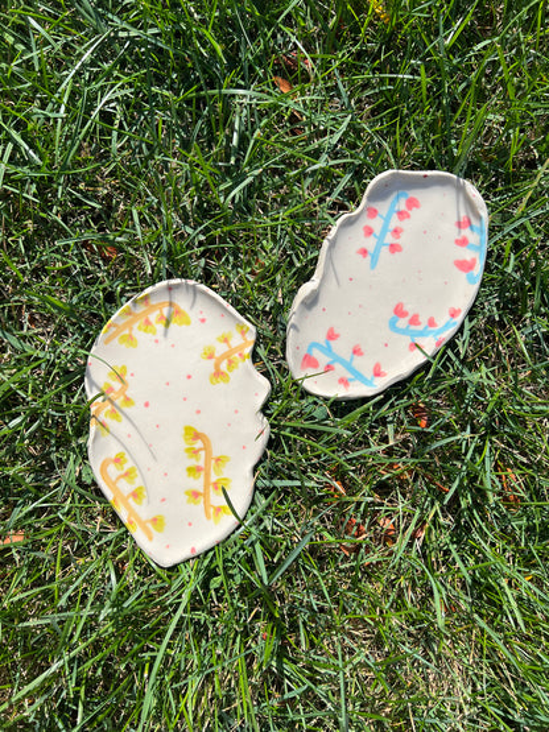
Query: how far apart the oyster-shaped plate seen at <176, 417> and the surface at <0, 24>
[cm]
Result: 24.9 cm.
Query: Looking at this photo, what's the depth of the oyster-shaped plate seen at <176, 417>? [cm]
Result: 48.5 cm.
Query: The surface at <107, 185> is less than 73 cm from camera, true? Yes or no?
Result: Yes.
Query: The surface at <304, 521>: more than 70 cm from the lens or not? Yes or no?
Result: No.
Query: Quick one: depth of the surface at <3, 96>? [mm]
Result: 500 mm.
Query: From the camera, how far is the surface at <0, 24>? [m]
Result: 0.491 m.
